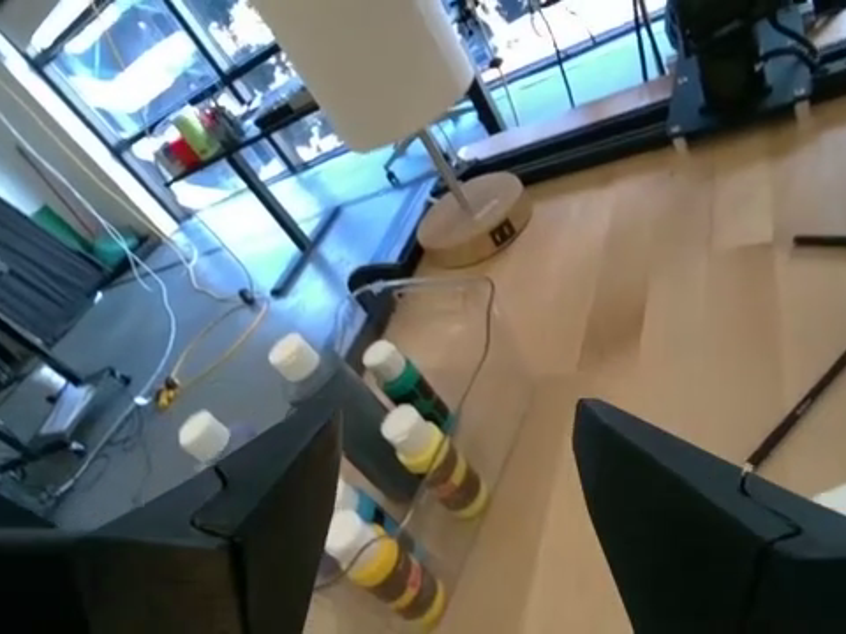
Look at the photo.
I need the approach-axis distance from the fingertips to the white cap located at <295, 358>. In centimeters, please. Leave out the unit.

25.2

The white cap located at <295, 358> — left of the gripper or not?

Yep.

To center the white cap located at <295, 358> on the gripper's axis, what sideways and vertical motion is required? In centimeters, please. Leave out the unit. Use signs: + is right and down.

-8.3, 9.6

